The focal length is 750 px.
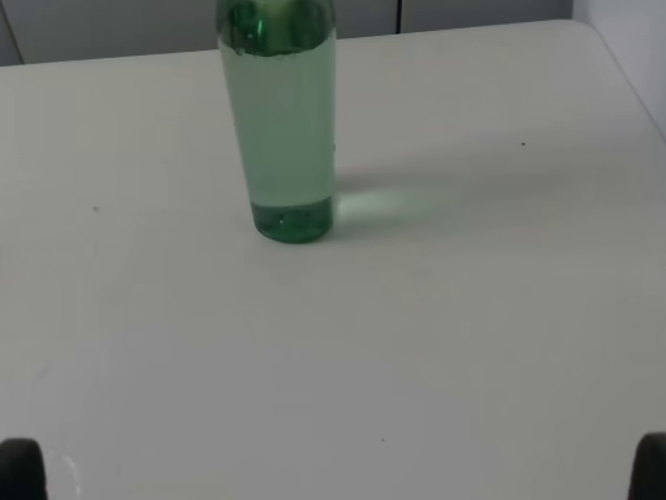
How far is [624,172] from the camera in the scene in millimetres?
572

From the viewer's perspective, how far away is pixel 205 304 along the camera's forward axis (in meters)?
0.49

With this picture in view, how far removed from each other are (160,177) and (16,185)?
10.9 cm

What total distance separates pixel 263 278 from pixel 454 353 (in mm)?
136

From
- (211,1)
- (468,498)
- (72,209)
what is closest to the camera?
(468,498)

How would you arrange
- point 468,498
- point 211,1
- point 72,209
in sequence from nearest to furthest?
point 468,498 → point 72,209 → point 211,1

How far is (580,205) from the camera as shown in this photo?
54.8cm

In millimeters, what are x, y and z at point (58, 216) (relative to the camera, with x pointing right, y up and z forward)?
(-200, 24, 547)

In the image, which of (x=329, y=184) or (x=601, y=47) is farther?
(x=601, y=47)

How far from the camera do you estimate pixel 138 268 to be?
510mm

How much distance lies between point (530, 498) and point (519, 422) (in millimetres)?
44

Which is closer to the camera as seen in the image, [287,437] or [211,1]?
[287,437]

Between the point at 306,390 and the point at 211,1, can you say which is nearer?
the point at 306,390

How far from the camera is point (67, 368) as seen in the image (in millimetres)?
453

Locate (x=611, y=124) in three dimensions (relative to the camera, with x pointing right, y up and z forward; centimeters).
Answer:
(22.2, 10.0, 61.3)

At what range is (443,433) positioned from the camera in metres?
0.42

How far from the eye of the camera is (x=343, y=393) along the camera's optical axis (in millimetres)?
438

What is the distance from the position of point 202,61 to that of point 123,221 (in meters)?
0.22

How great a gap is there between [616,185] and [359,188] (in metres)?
0.19

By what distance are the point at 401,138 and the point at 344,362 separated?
0.732 feet

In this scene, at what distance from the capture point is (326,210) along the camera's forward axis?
0.52 m

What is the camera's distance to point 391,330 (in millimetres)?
469

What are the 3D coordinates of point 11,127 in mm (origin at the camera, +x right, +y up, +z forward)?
(-266, 101, 624)
